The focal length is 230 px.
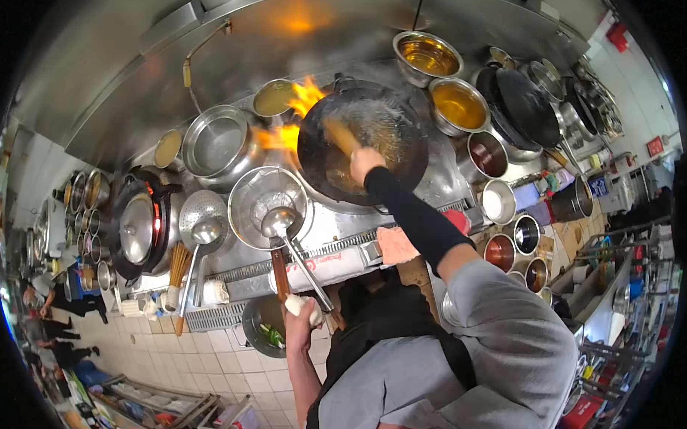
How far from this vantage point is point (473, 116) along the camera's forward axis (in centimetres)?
74.7

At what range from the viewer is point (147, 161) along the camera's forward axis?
86.6 centimetres

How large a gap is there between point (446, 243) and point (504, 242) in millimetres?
509

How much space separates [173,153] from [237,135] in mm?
354

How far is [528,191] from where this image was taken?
0.769 m

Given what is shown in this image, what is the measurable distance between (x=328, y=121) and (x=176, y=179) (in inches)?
29.30

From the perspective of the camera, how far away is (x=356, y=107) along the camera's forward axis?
0.792 m

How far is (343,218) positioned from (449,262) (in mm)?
515

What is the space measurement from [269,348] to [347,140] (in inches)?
36.36

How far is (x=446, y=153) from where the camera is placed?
858mm

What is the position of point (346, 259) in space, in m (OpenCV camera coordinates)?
(0.010, 0.143, 0.710)

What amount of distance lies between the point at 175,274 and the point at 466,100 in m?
1.362

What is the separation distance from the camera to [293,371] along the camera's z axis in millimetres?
428

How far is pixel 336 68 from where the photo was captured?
953 mm

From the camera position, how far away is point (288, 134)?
0.731 meters

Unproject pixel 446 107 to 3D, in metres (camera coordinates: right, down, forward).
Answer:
(0.428, -0.441, 0.805)

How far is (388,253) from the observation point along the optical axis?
0.738 m

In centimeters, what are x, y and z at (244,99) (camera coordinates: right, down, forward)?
(-48.8, -56.8, 94.9)
